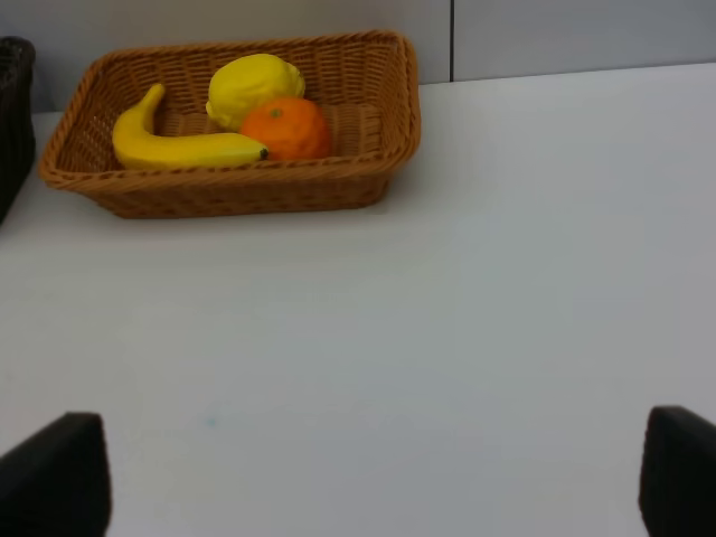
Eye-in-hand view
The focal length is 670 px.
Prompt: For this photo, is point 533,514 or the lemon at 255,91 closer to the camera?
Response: point 533,514

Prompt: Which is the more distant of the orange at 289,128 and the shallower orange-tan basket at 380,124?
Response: The shallower orange-tan basket lies farther out.

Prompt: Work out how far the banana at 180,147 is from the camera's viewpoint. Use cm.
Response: 54.1 centimeters, roughly.

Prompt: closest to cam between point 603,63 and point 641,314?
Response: Looks like point 641,314.

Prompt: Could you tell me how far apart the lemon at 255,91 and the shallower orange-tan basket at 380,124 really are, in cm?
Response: Roughly 11.8 centimeters.

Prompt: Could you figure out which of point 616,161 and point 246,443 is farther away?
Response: I'd go with point 616,161.

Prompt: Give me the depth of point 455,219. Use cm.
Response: I'd say 54.3 centimeters.

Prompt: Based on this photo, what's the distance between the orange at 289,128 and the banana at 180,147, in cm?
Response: I get 8.9 centimeters.

